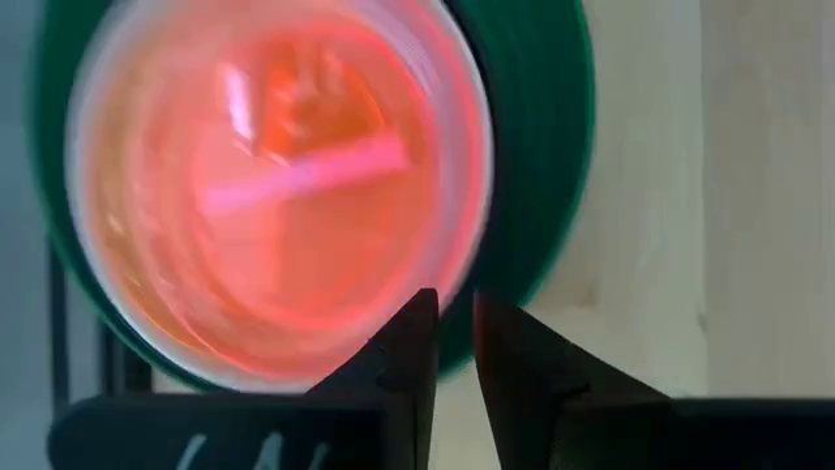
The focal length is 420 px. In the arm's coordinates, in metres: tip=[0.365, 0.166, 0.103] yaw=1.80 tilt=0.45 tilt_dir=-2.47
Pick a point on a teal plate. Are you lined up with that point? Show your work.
Teal plate: pixel (526, 34)
Going straight down, the gripper lands at: (486, 288)
Gap right in the picture ≈ 0.020 m
Gap up in the picture ≈ 0.103 m
Picture right, in the arm's axes = (cos(yaw), sin(yaw)) = (cos(1.80), sin(1.80)) = (-0.227, 0.974)
Picture up, in the arm's axes = (-sin(yaw), cos(yaw)) = (-0.974, -0.227)
Move = gap right × picture right + gap up × picture up = 0.020 × (-0.227, 0.974) + 0.103 × (-0.974, -0.227) = (-0.105, -0.004) m
Goal = tip + move = (0.365, 0.166) + (-0.105, -0.004) = (0.260, 0.162) m
Length of the move = √((-0.105)² + (-0.004)²) = 0.105 m
Lined up (within 0.02 m)? 0.105 ≥ 0.02, so no
